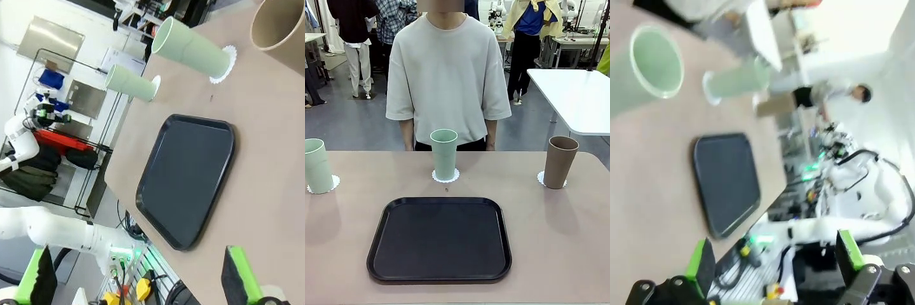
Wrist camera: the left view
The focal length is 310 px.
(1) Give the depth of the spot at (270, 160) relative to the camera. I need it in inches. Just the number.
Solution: 18.4
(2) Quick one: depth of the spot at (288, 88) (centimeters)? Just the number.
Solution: 47.3
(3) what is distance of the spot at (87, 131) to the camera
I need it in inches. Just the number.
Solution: 173.6
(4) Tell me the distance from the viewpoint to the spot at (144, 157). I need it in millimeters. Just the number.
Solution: 928
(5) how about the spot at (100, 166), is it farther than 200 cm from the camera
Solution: Yes
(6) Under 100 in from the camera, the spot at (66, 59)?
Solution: No
